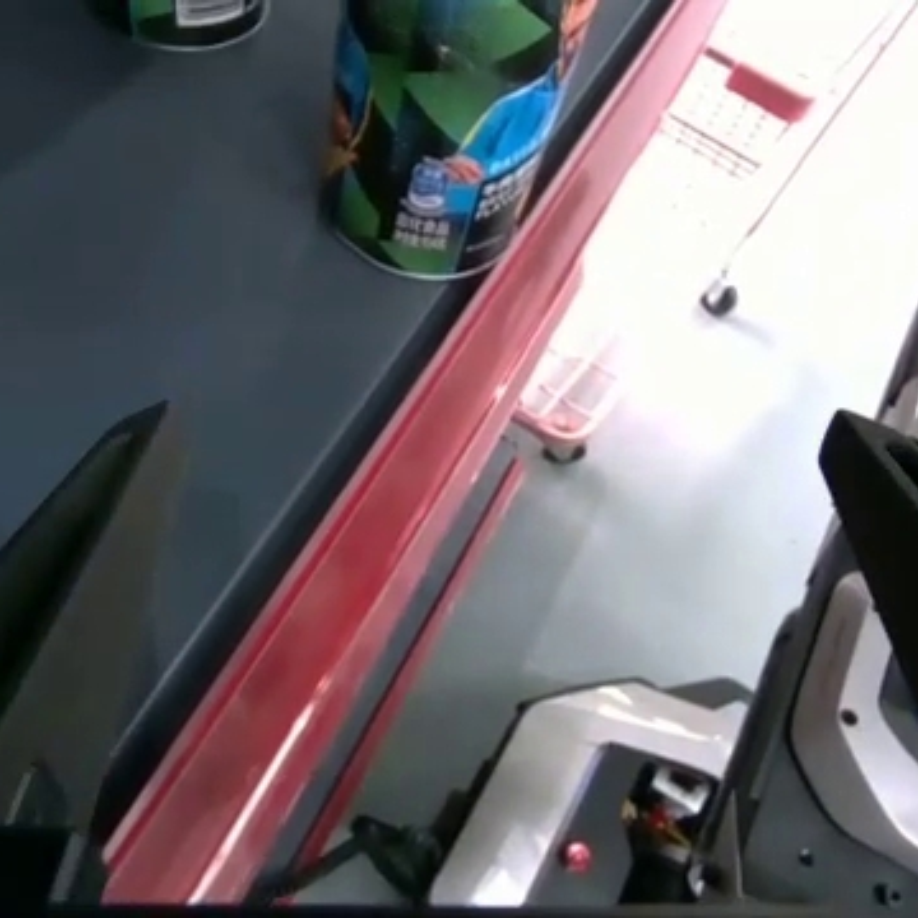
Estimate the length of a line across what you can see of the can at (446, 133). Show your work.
Actual size ≈ 6.2 cm
Endpoints: (333, 123), (544, 143)
Size in pixels = √((544 - 333)² + (143 - 123)²) = 212 px
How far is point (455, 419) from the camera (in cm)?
26.1
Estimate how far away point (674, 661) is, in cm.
126.7
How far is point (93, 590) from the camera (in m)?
0.098
